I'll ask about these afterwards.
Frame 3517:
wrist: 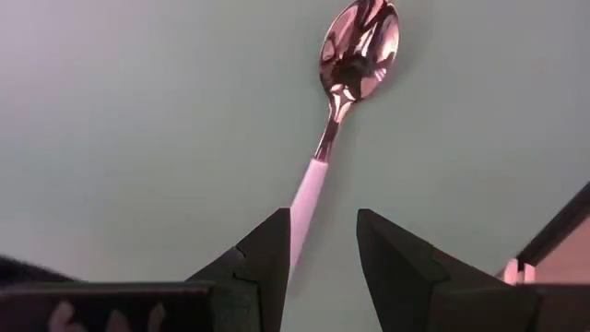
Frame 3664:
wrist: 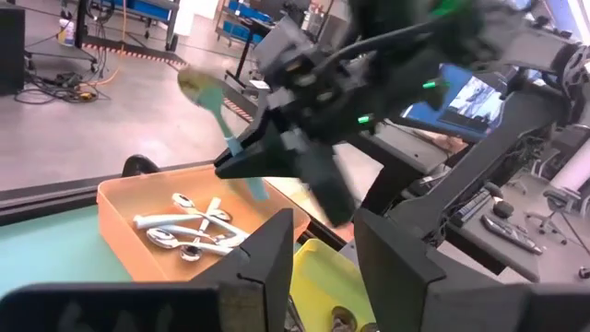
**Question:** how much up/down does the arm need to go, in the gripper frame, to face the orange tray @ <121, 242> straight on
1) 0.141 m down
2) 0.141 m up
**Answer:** 1

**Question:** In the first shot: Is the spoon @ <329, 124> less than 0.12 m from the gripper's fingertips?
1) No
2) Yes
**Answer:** 2

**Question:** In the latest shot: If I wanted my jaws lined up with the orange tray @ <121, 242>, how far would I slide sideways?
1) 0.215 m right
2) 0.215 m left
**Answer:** 2

